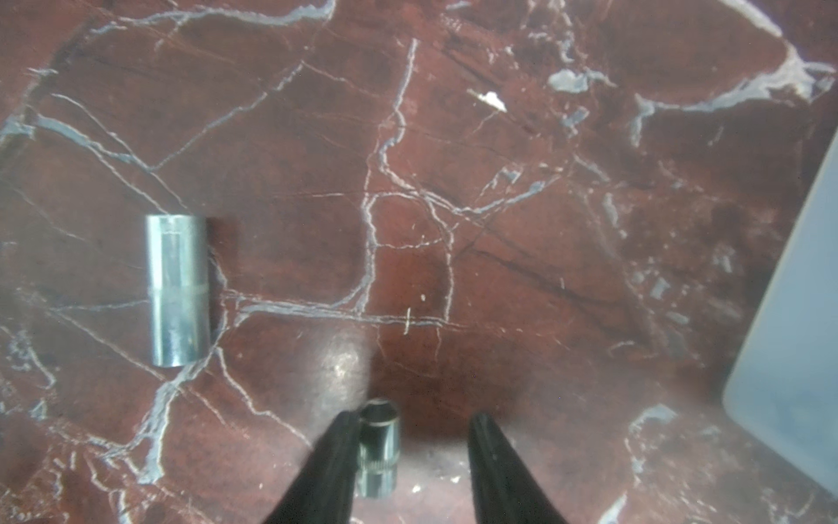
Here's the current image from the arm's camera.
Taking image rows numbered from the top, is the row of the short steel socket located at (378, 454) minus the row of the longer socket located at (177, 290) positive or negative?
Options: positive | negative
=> positive
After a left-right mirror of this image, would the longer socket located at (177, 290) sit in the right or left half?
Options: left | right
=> right
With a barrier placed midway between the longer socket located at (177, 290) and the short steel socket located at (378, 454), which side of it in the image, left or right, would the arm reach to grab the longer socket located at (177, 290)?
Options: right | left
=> left
